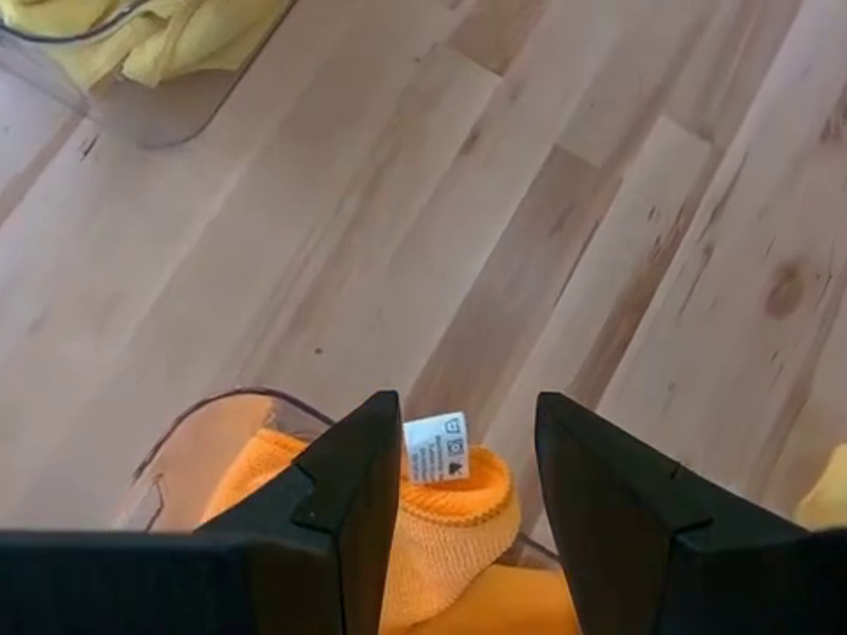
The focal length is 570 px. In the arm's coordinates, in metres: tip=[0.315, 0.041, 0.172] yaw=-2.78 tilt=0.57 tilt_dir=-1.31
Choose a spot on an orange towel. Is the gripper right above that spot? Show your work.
Orange towel: pixel (454, 517)
Going straight down, the gripper lands at: (438, 434)
Gap right in the picture ≈ 0.005 m
Gap up in the picture ≈ -0.026 m
Picture right, in the arm's axes = (cos(yaw), sin(yaw)) = (cos(-2.78), sin(-2.78)) = (-0.935, -0.354)
Picture up, in the arm's axes = (-sin(yaw), cos(yaw)) = (0.354, -0.935)
Move = gap right × picture right + gap up × picture up = 0.005 × (-0.935, -0.354) + (-0.026) × (0.354, -0.935) = (-0.014, 0.023) m
New position = tip + move = (0.315, 0.041) + (-0.014, 0.023) = (0.301, 0.064) m
Distance to move = √((-0.014)² + 0.023²) = 0.027 m
Lined up (within 0.02 m)? 0.027 ≥ 0.02, so no
